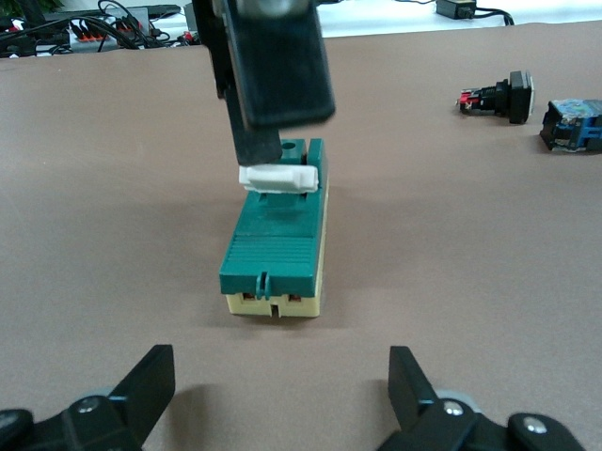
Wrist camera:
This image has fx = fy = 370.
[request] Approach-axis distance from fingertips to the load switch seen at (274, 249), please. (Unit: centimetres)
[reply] Roughly 1.4 centimetres.
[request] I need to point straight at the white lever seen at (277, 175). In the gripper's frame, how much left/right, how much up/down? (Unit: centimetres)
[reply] 0.3 centimetres to the left, 8.7 centimetres up.
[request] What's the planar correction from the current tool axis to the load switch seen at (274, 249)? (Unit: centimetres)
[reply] 0.4 centimetres to the left, 5.2 centimetres up.
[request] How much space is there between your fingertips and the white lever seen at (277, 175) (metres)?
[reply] Roughly 0.091 metres.
